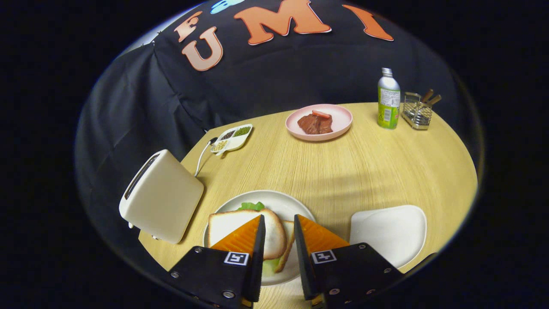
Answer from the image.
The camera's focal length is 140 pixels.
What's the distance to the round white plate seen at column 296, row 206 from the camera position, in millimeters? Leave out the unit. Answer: 208
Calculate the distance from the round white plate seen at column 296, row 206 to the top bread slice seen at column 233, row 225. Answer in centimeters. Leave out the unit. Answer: 10.1
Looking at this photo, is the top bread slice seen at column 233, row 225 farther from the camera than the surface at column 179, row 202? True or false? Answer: False
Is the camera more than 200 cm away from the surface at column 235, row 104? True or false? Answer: False
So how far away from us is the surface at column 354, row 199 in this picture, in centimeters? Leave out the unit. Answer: 20.5
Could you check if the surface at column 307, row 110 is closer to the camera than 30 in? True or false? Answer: True
